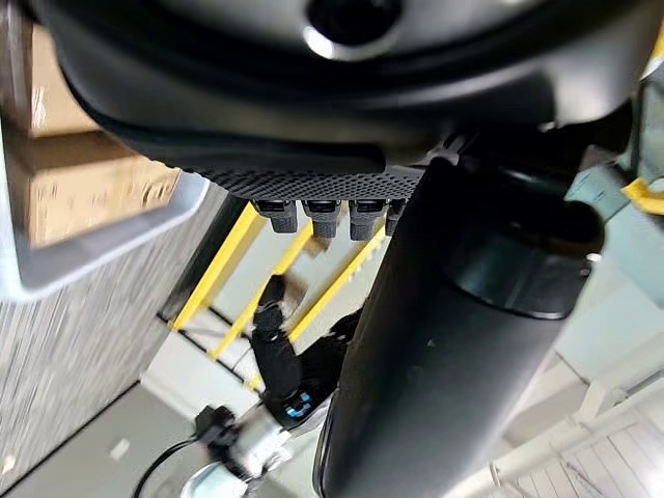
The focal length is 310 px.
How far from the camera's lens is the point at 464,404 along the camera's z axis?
0.075m

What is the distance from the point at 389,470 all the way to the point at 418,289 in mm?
62

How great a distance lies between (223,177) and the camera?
0.082 m

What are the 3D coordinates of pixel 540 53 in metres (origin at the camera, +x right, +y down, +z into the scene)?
(0.030, -0.032, 0.048)

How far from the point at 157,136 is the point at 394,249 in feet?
0.175

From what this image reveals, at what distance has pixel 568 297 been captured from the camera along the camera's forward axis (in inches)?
2.38

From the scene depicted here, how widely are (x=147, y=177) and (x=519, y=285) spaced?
673 millimetres

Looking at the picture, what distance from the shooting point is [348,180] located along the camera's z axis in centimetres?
8.2

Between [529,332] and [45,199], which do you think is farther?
[45,199]

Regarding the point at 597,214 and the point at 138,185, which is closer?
the point at 597,214

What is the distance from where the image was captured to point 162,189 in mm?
630

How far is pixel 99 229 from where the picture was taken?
1.841 feet

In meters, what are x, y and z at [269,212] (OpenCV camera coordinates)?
(-0.031, -0.020, 0.127)

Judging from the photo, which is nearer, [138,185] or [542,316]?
[542,316]

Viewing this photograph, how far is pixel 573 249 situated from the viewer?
0.057m

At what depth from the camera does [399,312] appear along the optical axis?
6.9 centimetres

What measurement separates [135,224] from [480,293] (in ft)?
2.308

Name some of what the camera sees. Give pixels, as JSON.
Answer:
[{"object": "carton-filled box", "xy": [83, 188]}]
